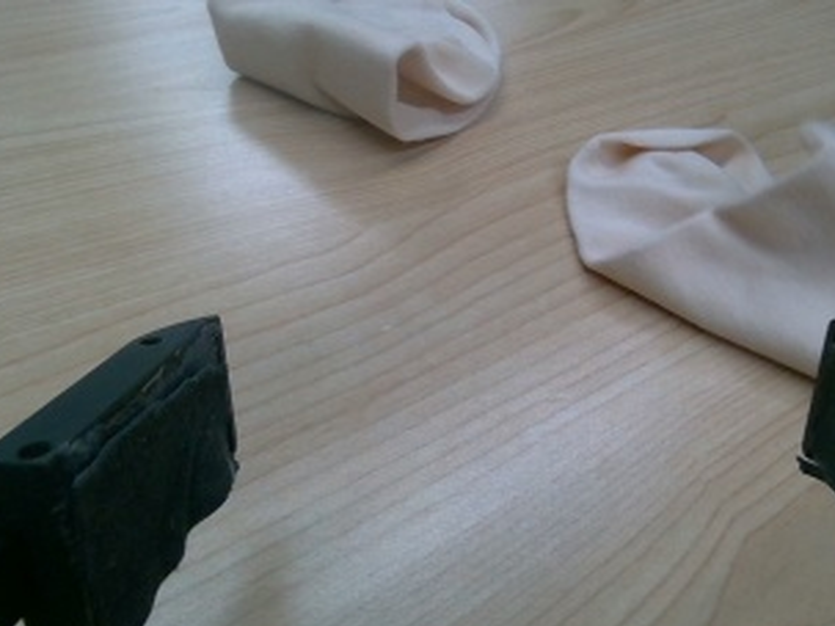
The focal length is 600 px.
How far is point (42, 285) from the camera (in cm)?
14.9
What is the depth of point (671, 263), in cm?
16.6
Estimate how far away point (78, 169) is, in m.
0.177
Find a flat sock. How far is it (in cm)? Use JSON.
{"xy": [756, 249], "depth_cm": 16.4}
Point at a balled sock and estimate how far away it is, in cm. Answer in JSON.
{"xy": [370, 53], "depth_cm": 17.4}
